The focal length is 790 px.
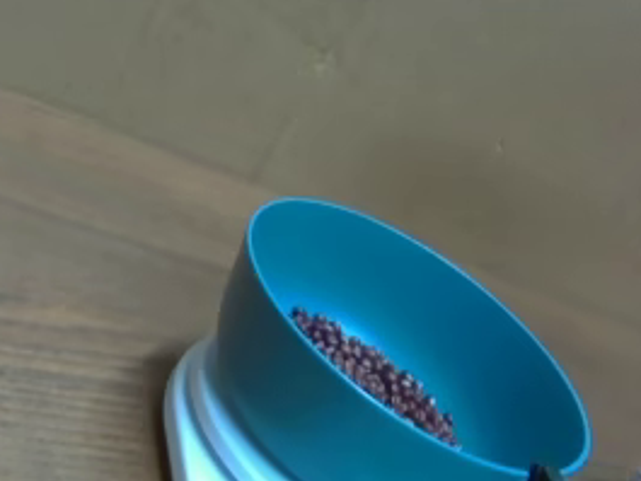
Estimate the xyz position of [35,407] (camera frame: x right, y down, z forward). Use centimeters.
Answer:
(-12.4, 7.3, 32.7)

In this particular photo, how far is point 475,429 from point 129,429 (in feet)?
0.558

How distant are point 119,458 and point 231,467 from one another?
0.051 meters

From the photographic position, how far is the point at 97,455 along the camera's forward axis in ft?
1.070

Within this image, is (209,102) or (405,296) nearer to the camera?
(405,296)

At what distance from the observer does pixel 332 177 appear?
718 mm

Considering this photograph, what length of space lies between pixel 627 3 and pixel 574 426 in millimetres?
464

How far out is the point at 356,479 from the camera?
30.4cm

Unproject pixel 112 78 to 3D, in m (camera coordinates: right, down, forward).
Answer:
(-0.163, -0.128, 0.601)

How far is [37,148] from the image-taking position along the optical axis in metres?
0.518

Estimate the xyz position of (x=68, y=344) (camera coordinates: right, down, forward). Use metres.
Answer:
(-0.124, 0.052, 0.374)

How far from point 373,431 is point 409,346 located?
5.99 inches

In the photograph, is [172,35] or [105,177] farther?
[172,35]

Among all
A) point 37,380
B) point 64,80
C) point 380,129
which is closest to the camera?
point 37,380

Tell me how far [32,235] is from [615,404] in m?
0.510

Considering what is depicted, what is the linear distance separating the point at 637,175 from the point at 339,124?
310 mm

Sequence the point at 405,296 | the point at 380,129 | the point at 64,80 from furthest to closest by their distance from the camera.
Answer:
the point at 380,129
the point at 64,80
the point at 405,296

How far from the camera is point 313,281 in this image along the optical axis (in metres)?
0.428

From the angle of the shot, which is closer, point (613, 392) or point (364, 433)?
point (364, 433)

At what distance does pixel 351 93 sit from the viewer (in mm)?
677

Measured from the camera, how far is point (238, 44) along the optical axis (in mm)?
620

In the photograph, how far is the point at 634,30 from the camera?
28.75 inches

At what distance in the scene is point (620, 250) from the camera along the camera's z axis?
2.871 ft
